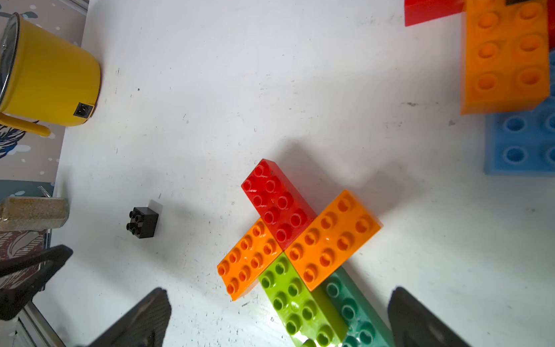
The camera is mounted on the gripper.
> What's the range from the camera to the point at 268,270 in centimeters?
17.4 centimeters
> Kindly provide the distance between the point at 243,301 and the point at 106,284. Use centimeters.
28.3 centimeters
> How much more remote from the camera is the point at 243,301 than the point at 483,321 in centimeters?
9.0 centimeters
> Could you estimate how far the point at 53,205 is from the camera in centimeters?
46.2 centimeters
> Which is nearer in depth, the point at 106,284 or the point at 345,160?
the point at 345,160
